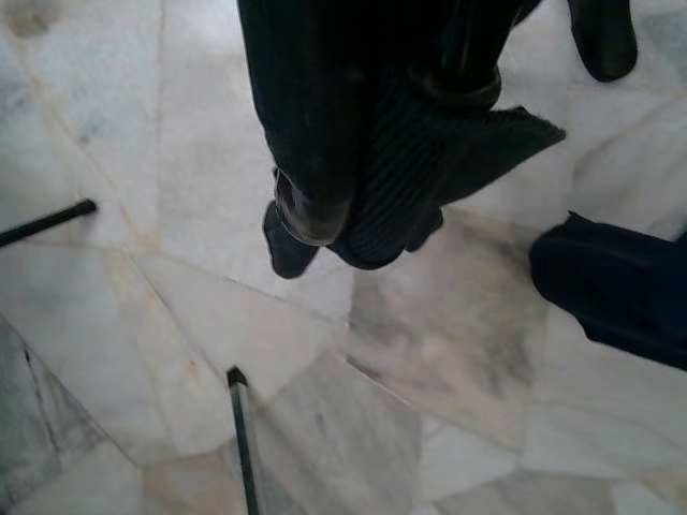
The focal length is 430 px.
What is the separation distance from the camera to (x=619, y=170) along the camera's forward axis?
0.550 m

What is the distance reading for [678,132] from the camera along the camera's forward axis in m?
0.537

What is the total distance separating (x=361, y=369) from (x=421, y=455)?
0.176 m

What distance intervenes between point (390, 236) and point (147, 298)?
2.149 feet

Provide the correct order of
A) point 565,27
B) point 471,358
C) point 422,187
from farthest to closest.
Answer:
point 471,358, point 565,27, point 422,187

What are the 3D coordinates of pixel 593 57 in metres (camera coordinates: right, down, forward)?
(0.308, -0.254, 0.516)

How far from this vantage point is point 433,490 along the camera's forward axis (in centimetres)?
69.1

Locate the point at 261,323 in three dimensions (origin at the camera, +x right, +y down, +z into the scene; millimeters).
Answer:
(-123, 90, 653)

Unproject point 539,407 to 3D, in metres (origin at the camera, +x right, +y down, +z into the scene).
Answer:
(0.306, 0.221, 0.655)

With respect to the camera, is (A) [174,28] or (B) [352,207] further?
(A) [174,28]

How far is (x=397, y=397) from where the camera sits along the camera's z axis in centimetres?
66.4

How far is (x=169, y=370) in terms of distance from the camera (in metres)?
0.684

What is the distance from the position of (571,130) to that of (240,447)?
616 mm

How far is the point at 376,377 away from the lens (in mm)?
660

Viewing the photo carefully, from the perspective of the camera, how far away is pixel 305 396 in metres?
0.675

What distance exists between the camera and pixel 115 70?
0.575 m

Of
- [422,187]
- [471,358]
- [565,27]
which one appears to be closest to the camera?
[422,187]

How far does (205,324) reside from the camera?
65.8cm

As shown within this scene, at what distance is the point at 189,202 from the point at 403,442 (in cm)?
49.5

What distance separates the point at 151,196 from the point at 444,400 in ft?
1.754

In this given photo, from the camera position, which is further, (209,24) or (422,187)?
(209,24)

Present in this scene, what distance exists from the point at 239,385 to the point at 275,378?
5.5 centimetres

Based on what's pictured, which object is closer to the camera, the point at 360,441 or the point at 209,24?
the point at 209,24
